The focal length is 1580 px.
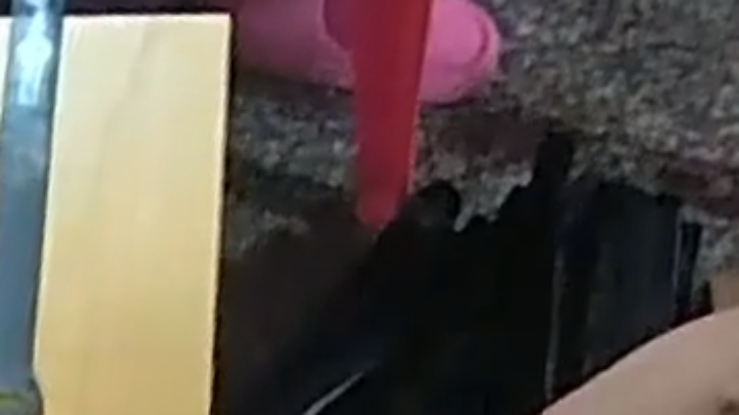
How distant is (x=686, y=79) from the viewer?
1351 mm

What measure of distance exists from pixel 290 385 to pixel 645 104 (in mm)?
459

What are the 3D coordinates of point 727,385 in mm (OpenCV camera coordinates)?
(87, 43, 399)

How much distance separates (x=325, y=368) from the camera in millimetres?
1024

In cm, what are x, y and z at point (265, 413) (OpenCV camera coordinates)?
(-6.6, 13.1, 101.0)

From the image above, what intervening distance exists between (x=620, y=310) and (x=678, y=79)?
32.6 cm

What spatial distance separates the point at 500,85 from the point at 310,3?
0.559 feet

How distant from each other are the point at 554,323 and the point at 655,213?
105 millimetres

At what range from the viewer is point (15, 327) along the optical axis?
51.7cm

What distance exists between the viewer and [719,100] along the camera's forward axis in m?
1.336

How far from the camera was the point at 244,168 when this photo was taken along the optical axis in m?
1.246

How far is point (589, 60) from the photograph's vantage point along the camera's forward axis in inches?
53.00

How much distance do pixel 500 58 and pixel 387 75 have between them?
21.0cm

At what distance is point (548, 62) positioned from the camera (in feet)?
4.360

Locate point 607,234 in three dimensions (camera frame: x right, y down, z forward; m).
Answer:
(0.160, 0.018, 1.089)

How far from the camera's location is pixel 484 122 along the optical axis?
50.80 inches

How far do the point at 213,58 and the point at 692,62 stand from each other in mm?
834

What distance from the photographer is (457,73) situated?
4.201 ft
